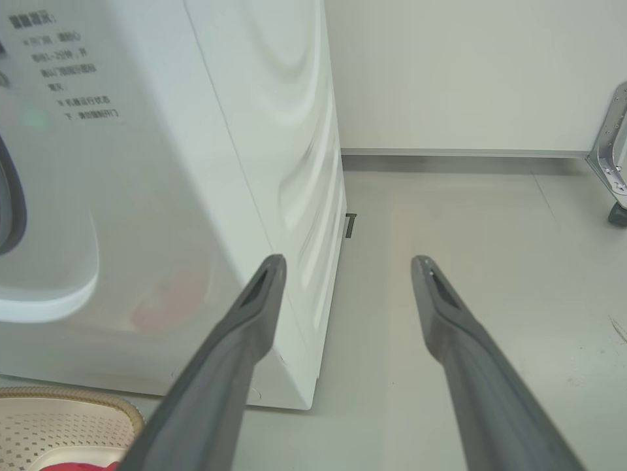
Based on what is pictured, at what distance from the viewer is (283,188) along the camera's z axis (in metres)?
0.29

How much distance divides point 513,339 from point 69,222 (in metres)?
0.54

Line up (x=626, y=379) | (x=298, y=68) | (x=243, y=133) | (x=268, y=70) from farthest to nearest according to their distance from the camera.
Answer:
(x=626, y=379)
(x=298, y=68)
(x=268, y=70)
(x=243, y=133)

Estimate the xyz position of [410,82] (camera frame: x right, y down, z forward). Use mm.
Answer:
(195, -306, 624)

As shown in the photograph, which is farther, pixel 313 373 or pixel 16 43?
pixel 313 373

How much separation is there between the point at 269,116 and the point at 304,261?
0.550ft

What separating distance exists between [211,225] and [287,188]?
12.8 centimetres

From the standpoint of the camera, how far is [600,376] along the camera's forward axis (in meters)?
0.39

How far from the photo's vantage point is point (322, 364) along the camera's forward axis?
0.47 meters

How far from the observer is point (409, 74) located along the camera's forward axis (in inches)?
24.14

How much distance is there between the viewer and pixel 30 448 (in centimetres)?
40.9

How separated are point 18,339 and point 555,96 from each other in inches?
36.58

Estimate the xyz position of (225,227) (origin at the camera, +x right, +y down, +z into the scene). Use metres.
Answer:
(-0.053, -0.005, 0.196)

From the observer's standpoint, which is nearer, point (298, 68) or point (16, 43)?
point (16, 43)

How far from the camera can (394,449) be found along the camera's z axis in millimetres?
375

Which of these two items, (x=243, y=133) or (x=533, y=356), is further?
(x=533, y=356)

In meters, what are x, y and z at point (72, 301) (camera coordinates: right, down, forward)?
(-0.216, 0.060, 0.295)

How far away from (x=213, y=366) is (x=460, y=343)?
0.175ft

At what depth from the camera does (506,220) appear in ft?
2.06

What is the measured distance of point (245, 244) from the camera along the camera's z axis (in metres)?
0.22

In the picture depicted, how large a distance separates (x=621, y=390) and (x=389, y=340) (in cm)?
30.7

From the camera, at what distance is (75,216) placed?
0.750 ft

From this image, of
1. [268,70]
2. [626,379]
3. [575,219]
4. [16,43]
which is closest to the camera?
[16,43]
